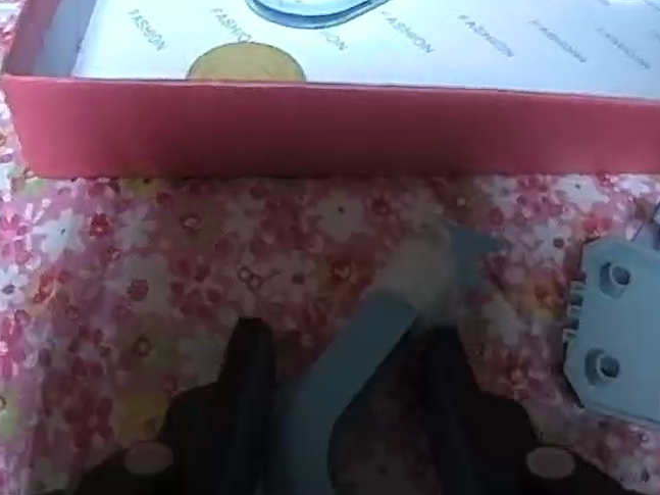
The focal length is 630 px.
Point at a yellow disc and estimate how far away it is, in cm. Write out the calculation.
Pixel: (245, 62)
Endpoints: (194, 61), (296, 61)
Size in pixels = 296 - 194 = 102 px
Real size: about 2.7 cm
Distance from the camera = focal length * real size / size in pixels = 630 * 2.7 / 102 = 16.7 cm
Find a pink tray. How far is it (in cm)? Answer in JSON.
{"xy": [81, 127], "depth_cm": 13.1}
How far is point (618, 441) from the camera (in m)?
0.115
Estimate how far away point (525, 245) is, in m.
0.146
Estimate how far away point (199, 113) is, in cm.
13.1
